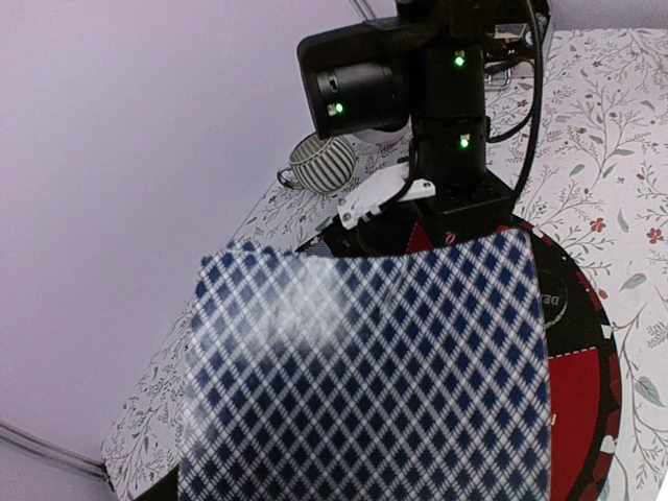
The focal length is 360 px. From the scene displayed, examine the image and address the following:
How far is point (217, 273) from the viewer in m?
0.063

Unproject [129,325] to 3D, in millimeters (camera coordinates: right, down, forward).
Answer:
(-354, 140, 550)

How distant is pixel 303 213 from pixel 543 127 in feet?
1.278

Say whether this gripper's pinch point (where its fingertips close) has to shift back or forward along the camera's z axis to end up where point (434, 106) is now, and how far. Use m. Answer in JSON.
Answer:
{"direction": "forward", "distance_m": 0.124}

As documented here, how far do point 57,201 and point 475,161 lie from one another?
1.864ft

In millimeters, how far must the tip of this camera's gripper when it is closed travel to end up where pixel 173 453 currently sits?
455

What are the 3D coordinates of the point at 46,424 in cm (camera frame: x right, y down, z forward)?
(-50.9, 32.0, 44.0)

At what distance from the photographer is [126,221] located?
1.730ft

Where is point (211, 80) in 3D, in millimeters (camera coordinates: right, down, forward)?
(-221, -304, 585)

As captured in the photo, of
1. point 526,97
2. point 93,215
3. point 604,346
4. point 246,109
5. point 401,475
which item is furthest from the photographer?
point 246,109

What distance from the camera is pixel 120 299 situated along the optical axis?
1.754 ft

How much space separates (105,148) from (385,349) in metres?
0.594

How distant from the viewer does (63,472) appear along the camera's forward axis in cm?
42.6

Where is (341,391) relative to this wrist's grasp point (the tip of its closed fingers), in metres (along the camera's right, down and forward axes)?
(0.001, -0.029, -0.040)

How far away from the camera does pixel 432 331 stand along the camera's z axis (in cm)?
5.3

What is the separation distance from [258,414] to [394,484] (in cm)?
2.4

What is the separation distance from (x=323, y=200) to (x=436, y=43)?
39.2cm

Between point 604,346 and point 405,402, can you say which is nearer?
point 405,402

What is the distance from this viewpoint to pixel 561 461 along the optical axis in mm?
194

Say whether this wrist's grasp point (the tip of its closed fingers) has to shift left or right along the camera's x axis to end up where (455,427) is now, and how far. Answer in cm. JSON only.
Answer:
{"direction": "right", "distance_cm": 1.8}

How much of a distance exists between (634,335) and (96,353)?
0.730 meters

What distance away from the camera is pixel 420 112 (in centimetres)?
22.7

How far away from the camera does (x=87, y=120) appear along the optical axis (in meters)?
0.452

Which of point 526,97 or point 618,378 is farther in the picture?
point 526,97

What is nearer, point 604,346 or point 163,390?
point 604,346

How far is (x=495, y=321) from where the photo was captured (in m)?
0.050

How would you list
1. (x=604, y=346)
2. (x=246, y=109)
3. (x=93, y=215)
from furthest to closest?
(x=246, y=109), (x=93, y=215), (x=604, y=346)
